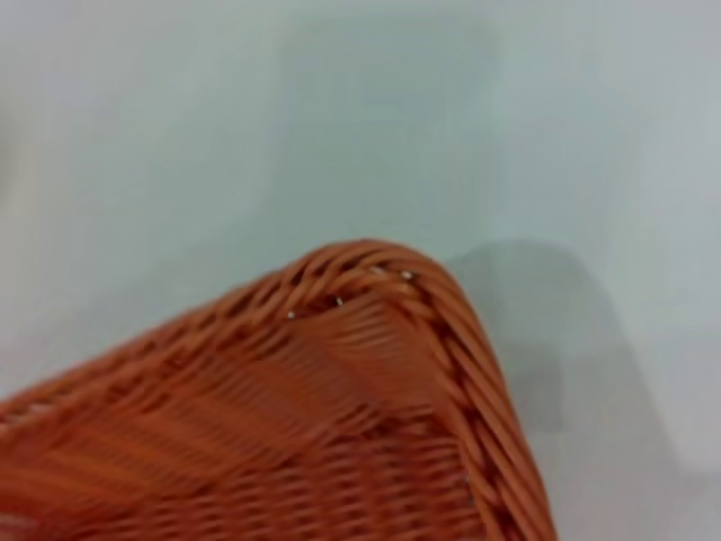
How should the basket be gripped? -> Grip it gently but firmly by its thick braided rim, taking care not to crush the weave.
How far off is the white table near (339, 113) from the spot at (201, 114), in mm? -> In the real scene, the spot at (201, 114) and the white table near (339, 113) are separated by 74 mm, point to point.
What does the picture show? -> The corner of a reddish-brown woven basket on a plain pale surface, with soft shadows around it.
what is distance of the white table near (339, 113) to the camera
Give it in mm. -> The white table near (339, 113) has a depth from the camera of 329 mm.
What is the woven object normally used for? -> It is normally used for holding or carrying things.
